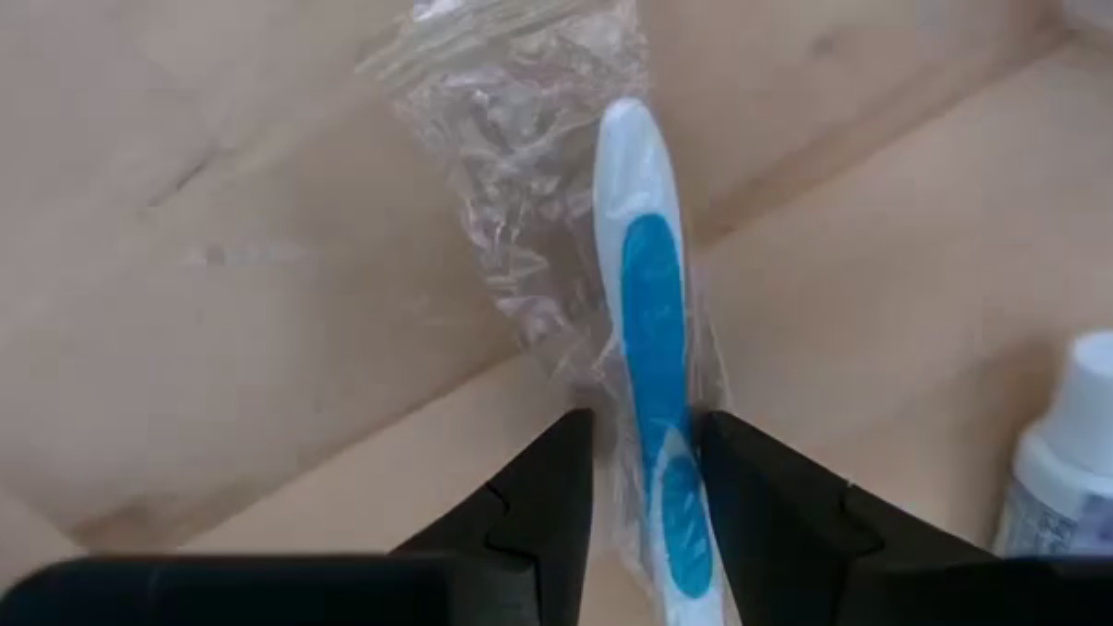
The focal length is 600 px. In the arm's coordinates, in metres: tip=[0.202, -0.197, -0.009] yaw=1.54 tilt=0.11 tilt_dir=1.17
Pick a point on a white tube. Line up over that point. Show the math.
White tube: pixel (1099, 460)
Where the gripper would land: (650, 442)
Gap right in the picture ≈ 0.070 m
Gap up in the picture ≈ 0.004 m
Picture right, in the arm's axes = (cos(yaw), sin(yaw)) = (cos(1.54), sin(1.54)) = (0.031, 1.000)
Picture up, in the arm's axes = (-sin(yaw), cos(yaw)) = (-1.000, 0.031)
Move = gap right × picture right + gap up × picture up = 0.070 × (0.031, 1.000) + 0.004 × (-1.000, 0.031) = (-0.002, 0.070) m
Goal = tip + move = (0.202, -0.197) + (-0.002, 0.070) = (0.200, -0.127) m
Distance to move = √((-0.002)² + 0.070²) = 0.070 m
Already lined up (within 0.02 m)? 0.070 ≥ 0.02, so no
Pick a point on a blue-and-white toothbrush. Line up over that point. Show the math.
Blue-and-white toothbrush: pixel (635, 240)
Where the gripper would land: (650, 442)
Gap right in the picture ≈ -0.004 m
Gap up in the picture ≈ 0.038 m
Picture right, in the arm's axes = (cos(yaw), sin(yaw)) = (cos(1.54), sin(1.54)) = (0.031, 1.000)
Picture up, in the arm's axes = (-sin(yaw), cos(yaw)) = (-1.000, 0.031)
Move = gap right × picture right + gap up × picture up = -0.004 × (0.031, 1.000) + 0.038 × (-1.000, 0.031) = (-0.038, -0.003) m
Goal = tip + move = (0.202, -0.197) + (-0.038, -0.003) = (0.164, -0.200) m
Distance to move = √((-0.038)² + (-0.003)²) = 0.038 m
Already lined up (within 0.02 m)? 0.038 ≥ 0.02, so no
